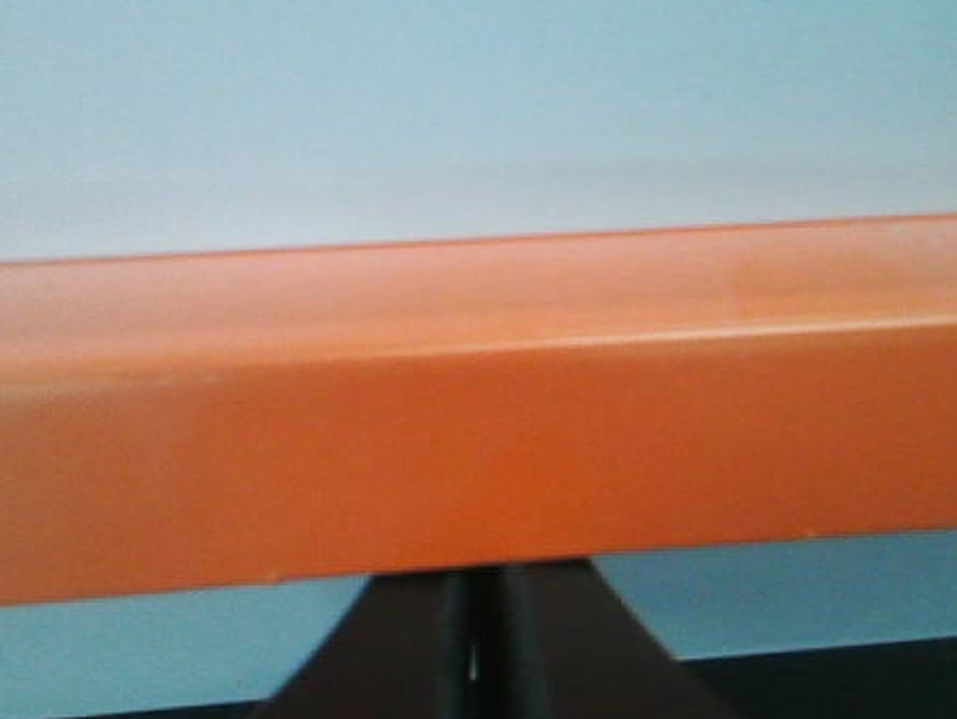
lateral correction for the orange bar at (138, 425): 2.8 centimeters to the left.
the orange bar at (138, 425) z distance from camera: 8.8 centimeters.
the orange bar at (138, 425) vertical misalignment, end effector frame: 2.8 centimeters up.
